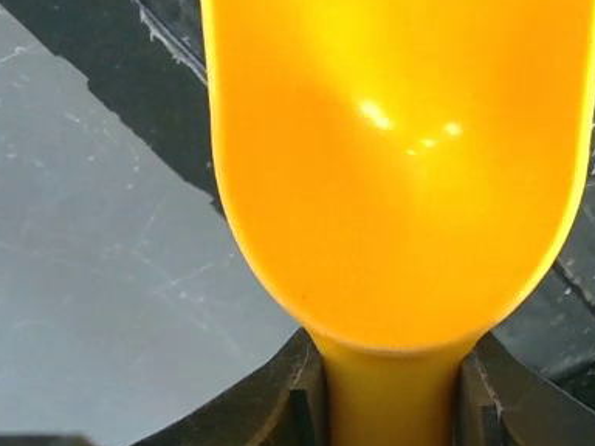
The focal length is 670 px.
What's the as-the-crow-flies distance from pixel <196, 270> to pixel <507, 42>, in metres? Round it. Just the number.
0.30

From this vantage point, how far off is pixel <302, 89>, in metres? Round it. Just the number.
0.12

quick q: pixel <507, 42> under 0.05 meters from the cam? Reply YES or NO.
NO

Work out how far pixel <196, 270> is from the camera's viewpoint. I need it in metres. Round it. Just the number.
0.39

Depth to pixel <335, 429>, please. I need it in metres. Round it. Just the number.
0.12

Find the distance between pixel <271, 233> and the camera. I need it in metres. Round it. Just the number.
0.11

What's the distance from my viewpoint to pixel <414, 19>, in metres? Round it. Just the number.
0.12

